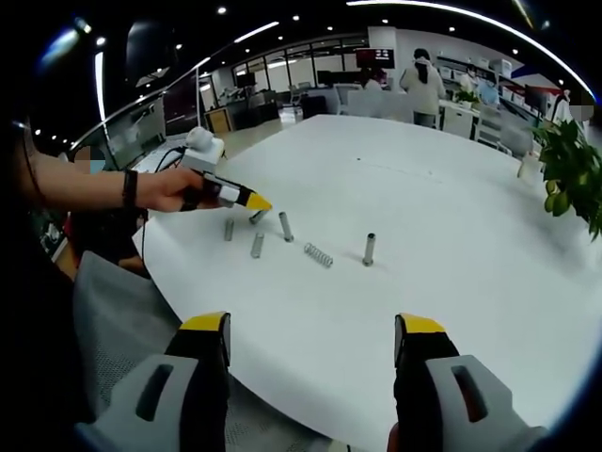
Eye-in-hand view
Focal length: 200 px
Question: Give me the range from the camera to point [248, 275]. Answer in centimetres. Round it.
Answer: 31

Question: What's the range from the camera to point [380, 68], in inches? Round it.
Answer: 88

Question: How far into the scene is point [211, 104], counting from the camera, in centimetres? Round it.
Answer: 453

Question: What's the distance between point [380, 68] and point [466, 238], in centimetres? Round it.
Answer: 335

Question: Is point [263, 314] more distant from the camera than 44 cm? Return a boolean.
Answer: False

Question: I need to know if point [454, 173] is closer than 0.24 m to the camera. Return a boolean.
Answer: False

